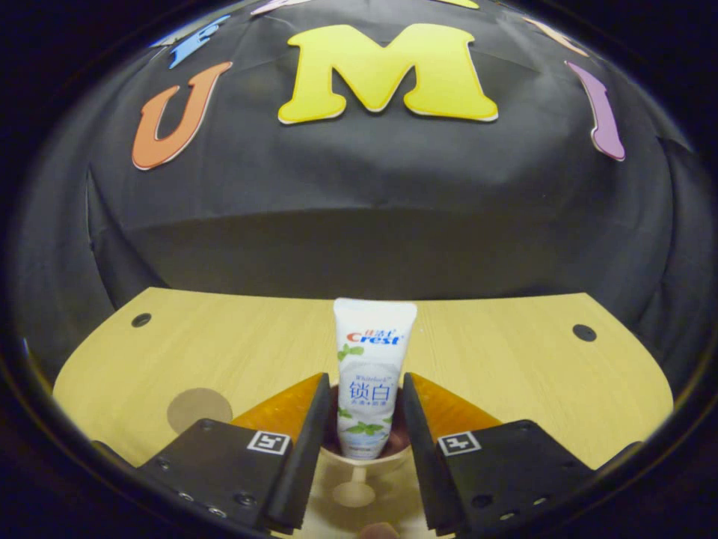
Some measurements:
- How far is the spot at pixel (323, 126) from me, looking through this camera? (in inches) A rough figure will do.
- It's roughly 12 in from the lens.
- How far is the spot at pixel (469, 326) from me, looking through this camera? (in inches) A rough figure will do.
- The camera is 13 in from the spot at pixel (469, 326).
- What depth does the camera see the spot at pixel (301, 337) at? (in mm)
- Its depth is about 330 mm.
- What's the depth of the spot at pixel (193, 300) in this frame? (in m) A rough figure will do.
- It's roughly 0.43 m from the lens.
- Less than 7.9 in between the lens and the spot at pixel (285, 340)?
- No.
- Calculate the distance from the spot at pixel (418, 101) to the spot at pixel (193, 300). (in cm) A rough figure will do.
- Roughly 61 cm in a straight line.
